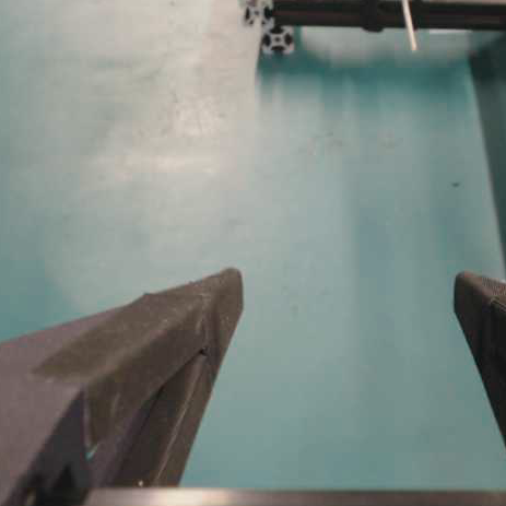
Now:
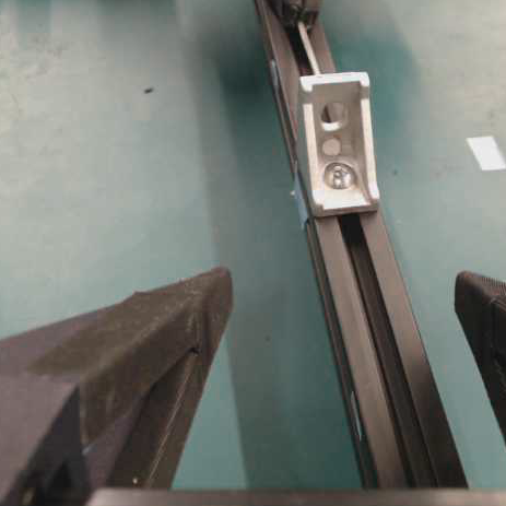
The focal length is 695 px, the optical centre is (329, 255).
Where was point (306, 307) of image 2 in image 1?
out of view
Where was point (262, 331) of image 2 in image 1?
out of view
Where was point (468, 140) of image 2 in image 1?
out of view
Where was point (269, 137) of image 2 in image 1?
out of view
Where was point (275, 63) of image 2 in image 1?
out of view
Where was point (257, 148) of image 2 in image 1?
out of view
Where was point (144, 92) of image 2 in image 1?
[453, 185]
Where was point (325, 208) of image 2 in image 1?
out of view
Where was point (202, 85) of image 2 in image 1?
[495, 184]
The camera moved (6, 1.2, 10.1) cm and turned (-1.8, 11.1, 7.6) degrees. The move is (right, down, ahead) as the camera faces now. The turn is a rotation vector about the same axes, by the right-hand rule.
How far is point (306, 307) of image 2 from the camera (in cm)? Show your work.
In image 1: out of view, so can't triangulate
Depth by eye ~ 21.8 cm
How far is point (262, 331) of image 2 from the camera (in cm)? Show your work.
In image 1: out of view, so can't triangulate
Depth by eye ~ 21.1 cm
